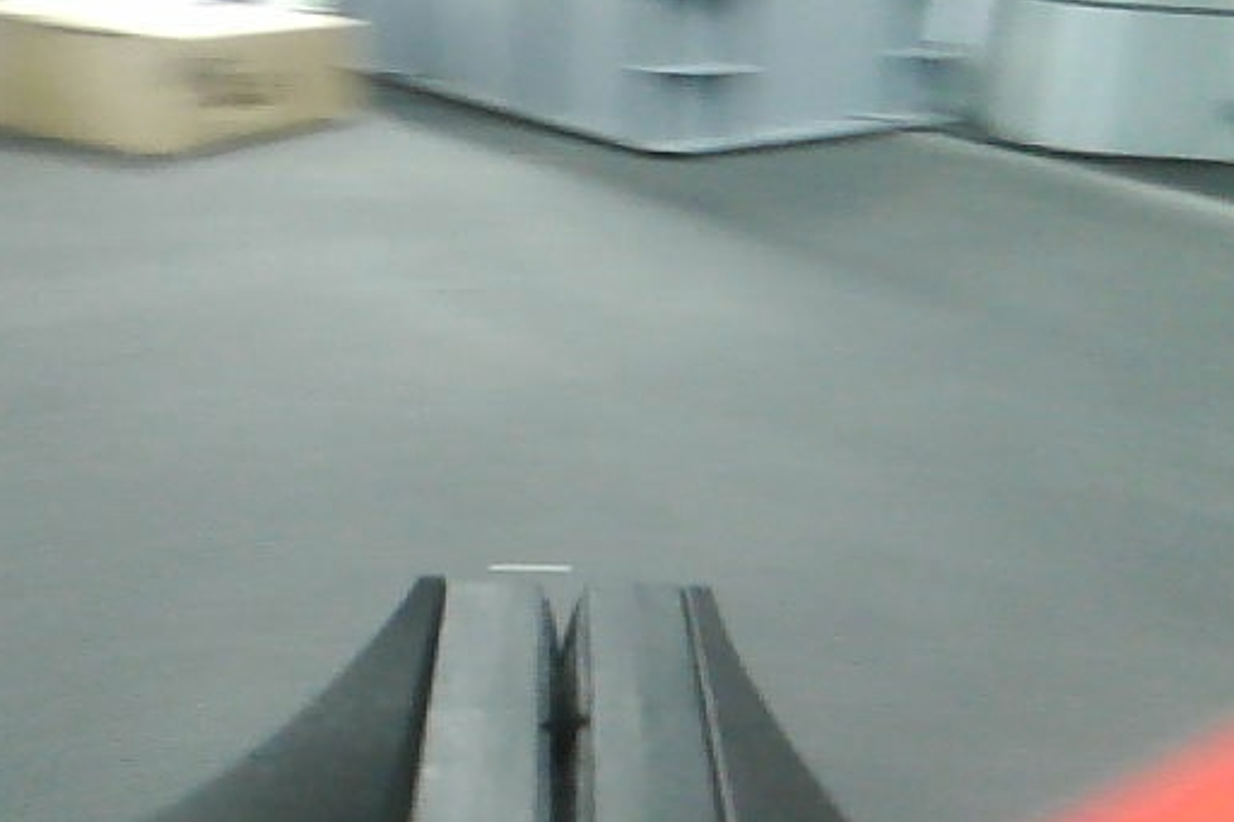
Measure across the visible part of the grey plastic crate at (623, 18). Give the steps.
True size ≈ 51.3 cm
Edge pixels: (365, 18), (921, 18)
Apparent size = 921 − 365 = 556 px
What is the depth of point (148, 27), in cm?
83.6
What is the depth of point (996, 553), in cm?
40.4
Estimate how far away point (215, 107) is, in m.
0.892
